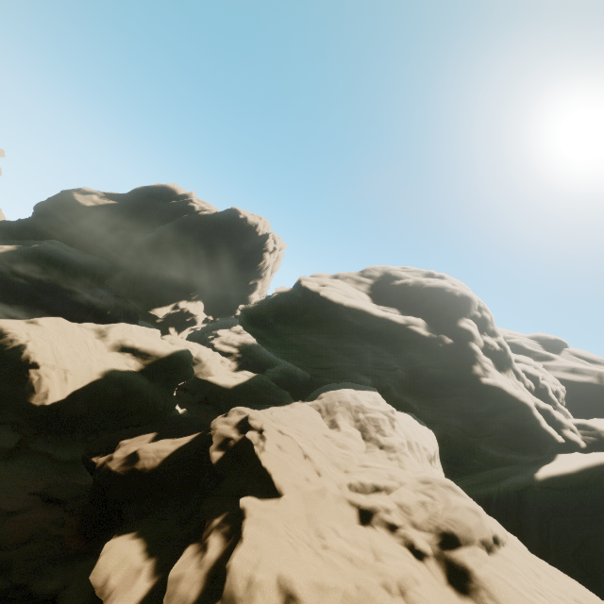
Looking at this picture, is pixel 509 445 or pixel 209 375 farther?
pixel 209 375

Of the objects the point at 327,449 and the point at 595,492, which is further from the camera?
the point at 595,492

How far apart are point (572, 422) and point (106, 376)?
48.5m

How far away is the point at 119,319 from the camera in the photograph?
41906 millimetres

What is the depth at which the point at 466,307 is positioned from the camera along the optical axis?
32.5 meters

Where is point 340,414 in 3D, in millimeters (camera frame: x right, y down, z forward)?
(1950, 5753, 15406)

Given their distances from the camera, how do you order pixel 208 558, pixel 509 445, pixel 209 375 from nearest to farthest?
1. pixel 208 558
2. pixel 509 445
3. pixel 209 375

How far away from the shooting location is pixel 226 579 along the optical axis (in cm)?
652

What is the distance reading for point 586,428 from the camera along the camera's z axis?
110ft

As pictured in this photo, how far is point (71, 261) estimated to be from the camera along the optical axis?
43031 millimetres

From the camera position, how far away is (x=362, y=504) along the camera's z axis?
9789mm

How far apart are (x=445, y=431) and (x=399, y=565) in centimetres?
2891

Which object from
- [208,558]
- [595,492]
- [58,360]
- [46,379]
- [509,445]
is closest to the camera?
[208,558]

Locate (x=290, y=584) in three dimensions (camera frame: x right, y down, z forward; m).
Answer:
(-0.26, 6.21, 6.63)

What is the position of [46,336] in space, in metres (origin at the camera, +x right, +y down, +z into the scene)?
(-18.32, 2.47, 21.67)

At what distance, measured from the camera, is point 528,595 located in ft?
26.2

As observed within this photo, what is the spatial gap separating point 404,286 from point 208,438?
25159mm

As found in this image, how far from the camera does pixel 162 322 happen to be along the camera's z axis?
158ft

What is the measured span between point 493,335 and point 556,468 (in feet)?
48.2

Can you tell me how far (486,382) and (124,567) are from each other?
2860 centimetres

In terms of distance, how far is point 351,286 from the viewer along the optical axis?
98.7 ft

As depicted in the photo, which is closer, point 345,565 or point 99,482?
point 345,565

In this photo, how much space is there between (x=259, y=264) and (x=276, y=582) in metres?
54.5
